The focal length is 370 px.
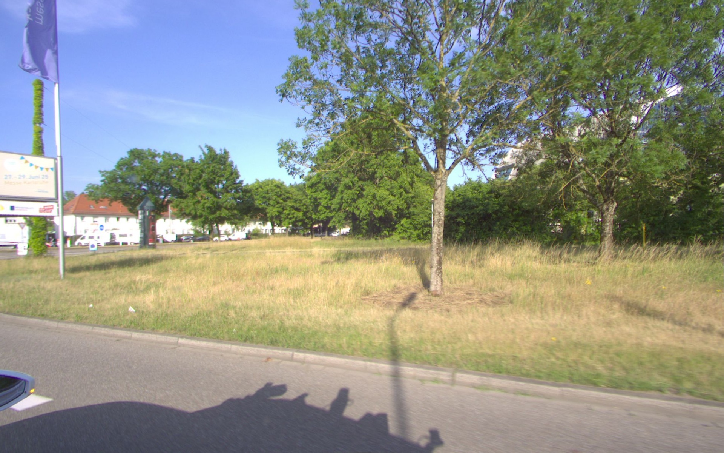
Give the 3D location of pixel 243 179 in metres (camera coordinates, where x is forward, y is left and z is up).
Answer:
(46.05, 14.80, 6.38)

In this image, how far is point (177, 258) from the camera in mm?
21426

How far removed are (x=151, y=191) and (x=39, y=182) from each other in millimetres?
45927

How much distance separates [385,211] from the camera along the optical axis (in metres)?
30.9

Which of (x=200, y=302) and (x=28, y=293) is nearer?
(x=200, y=302)

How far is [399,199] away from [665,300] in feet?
79.6

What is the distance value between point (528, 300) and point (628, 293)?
238 centimetres

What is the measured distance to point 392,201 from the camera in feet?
99.7

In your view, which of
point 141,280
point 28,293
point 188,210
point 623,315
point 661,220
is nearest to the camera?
point 623,315

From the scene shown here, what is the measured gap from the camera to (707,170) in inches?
538

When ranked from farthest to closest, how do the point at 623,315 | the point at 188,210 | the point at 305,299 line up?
the point at 188,210, the point at 305,299, the point at 623,315

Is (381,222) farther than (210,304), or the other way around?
(381,222)

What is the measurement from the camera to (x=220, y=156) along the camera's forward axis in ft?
142

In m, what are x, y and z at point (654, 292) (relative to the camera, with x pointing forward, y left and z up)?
(8.22, -6.48, -1.26)

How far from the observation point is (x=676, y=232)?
2289cm

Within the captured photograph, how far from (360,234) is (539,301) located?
29.0 metres

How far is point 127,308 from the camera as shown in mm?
7421

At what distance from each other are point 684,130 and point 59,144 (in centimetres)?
2121

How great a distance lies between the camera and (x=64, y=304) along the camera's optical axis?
8.19 meters

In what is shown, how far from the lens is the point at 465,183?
30612 mm

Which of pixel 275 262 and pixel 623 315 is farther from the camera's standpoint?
pixel 275 262

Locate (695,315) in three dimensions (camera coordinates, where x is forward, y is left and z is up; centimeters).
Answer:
(653, -588, -138)

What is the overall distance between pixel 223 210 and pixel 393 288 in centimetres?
3596
